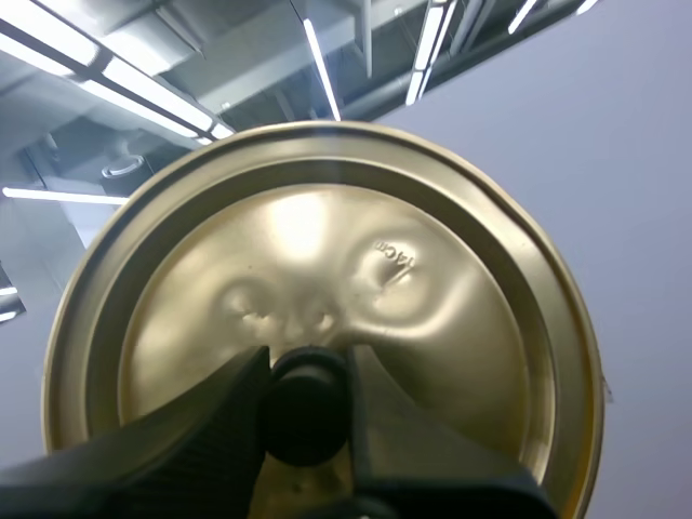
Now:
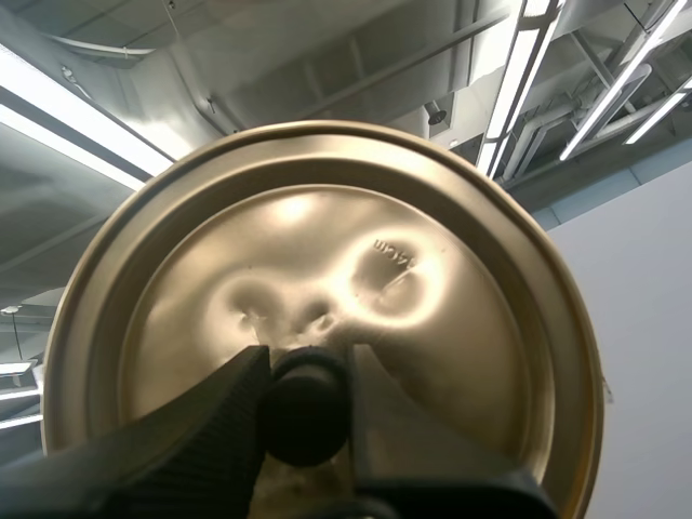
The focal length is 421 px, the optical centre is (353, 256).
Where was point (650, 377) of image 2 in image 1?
[574, 217]
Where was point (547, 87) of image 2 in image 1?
out of view
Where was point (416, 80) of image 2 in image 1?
out of view
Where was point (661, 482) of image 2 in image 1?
hidden
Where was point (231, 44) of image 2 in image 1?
out of view
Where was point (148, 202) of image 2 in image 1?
moved
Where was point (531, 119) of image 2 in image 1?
out of view
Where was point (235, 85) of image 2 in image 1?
out of view
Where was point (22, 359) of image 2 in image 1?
out of view
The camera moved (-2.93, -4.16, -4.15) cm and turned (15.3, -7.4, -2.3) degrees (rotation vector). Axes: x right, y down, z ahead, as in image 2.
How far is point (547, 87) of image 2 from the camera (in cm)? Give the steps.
Match in image 1: out of view, so can't triangulate
Depth: about 317.4 cm
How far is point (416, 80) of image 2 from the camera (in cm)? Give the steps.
Match in image 1: out of view, so can't triangulate
Depth: about 208.9 cm
